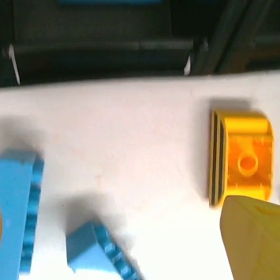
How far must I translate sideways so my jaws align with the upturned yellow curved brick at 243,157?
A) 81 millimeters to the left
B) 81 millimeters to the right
B
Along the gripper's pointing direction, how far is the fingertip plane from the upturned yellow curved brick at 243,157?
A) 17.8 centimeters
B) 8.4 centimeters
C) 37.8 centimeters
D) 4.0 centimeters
B
